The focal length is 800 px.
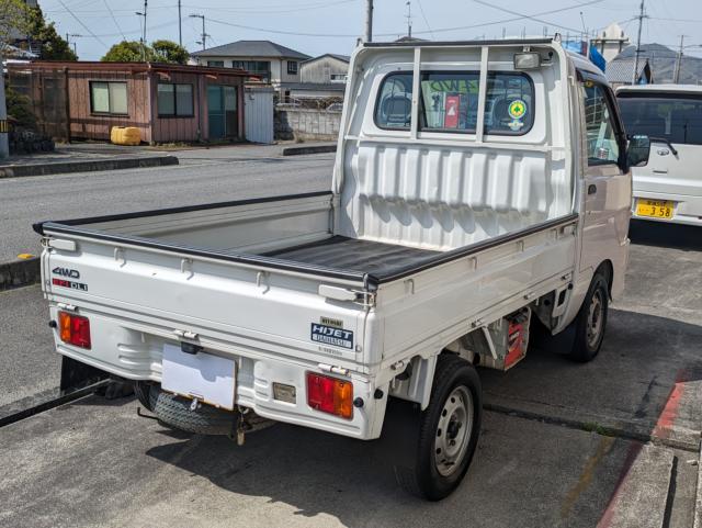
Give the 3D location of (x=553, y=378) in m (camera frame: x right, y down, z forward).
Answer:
(1.53, 0.86, 6.07)

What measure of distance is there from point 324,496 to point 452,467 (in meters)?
0.69

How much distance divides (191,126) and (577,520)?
91.9 ft

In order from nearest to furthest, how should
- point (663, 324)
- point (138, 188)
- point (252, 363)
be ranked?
point (252, 363), point (663, 324), point (138, 188)

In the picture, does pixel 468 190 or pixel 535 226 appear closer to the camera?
pixel 535 226

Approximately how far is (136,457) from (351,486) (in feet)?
4.10

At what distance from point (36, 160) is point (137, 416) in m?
17.7

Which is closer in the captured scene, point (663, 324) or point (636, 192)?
point (663, 324)

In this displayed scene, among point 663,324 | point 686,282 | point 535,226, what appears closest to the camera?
point 535,226

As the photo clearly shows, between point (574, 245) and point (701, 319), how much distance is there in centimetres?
309

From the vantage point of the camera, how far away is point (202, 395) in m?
3.86

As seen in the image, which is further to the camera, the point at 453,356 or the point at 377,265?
the point at 377,265

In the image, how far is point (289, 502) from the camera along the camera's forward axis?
411cm

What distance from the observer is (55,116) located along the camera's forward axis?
98.3ft

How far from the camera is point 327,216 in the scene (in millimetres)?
6484

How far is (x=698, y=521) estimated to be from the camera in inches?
153

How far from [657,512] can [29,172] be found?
17.4m

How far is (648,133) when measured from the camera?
11375 mm

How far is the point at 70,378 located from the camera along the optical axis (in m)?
4.57

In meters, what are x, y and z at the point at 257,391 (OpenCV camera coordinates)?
(-0.43, 0.58, 3.66)

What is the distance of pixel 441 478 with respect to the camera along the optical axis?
4066mm

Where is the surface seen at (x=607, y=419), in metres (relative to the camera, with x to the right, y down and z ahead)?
(1.68, 1.02, 5.27)

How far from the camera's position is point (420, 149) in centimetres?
612
